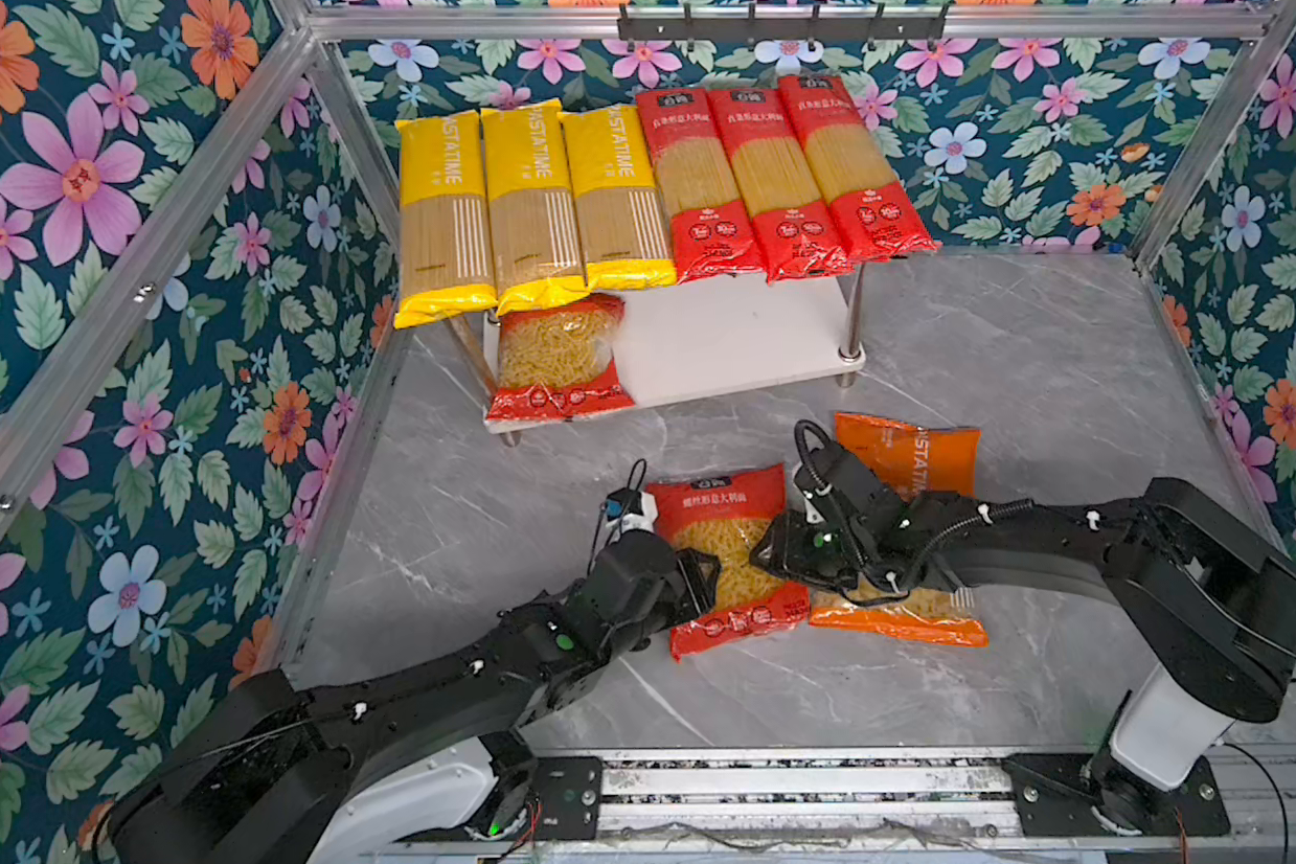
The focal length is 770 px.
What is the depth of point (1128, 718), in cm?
63.0
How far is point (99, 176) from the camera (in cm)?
68.1
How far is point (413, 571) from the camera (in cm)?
90.6
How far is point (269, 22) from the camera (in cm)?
91.6
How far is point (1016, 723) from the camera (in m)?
0.808
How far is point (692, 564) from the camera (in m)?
0.791
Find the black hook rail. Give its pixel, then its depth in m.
(686, 29), 0.936 m
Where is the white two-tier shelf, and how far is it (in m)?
(681, 343), 1.024 m
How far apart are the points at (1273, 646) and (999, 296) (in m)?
0.777
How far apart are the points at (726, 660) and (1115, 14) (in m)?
0.905
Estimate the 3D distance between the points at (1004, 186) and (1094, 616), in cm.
62.4
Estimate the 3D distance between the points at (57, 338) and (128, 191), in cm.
15.6
